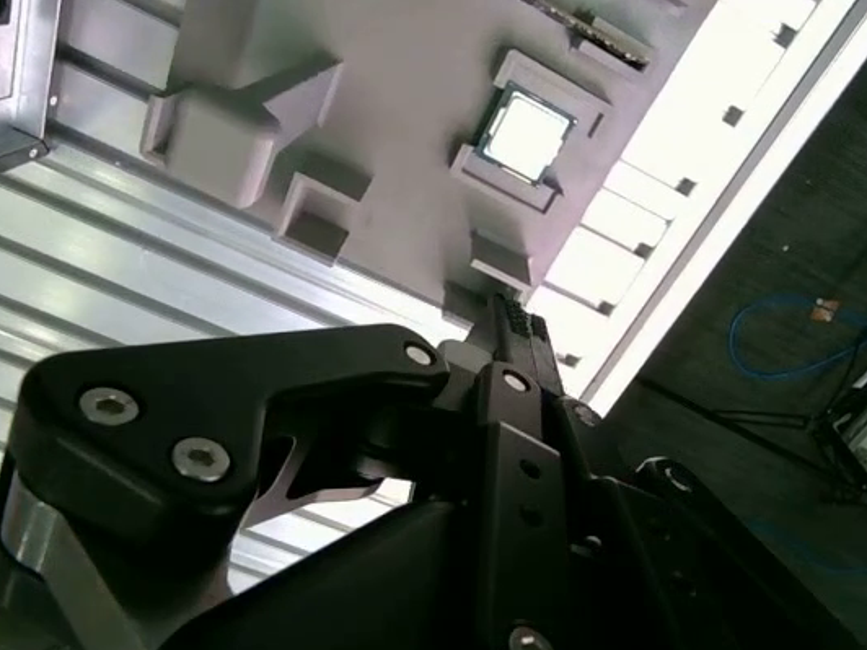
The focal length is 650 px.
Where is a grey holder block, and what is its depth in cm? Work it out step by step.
Location: (217, 139)
Endpoints: (238, 90), (256, 200)
Apparent size = √((256 − 238)² + (200 − 90)²) = 111 px
True size ≈ 3.3 cm
Depth = focal length × true size ÷ apparent size = 650 × 3.3 ÷ 111 = 19.3 cm
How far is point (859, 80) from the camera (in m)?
1.072
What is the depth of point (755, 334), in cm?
133.8
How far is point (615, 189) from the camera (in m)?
0.344
